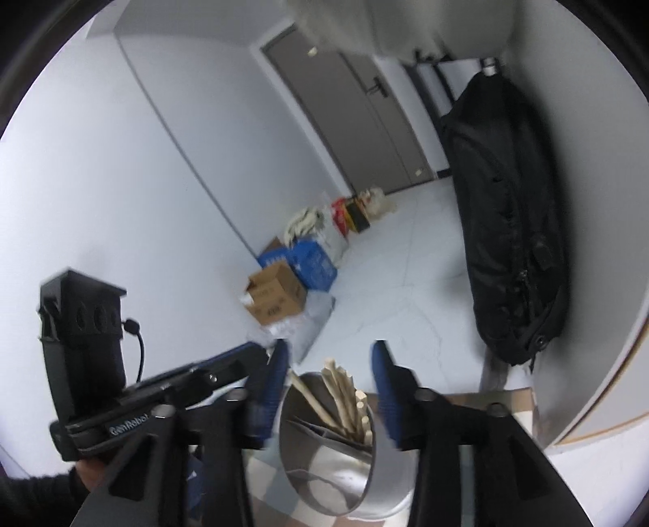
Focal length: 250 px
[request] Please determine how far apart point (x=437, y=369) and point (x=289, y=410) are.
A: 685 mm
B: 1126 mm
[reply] A
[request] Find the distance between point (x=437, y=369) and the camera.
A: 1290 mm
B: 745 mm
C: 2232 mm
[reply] B
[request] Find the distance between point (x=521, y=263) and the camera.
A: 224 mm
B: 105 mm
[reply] A
